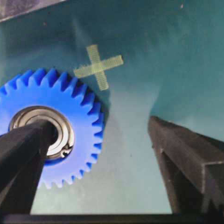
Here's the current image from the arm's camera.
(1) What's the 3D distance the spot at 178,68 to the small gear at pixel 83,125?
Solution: 0.057 metres
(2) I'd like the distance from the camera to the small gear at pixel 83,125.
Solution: 0.151 metres
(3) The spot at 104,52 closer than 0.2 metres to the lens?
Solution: yes
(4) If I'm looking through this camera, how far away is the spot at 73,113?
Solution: 0.149 metres
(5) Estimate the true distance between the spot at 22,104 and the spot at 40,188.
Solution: 0.066 metres
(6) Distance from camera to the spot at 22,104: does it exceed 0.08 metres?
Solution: yes
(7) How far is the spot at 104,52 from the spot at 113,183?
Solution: 0.080 metres
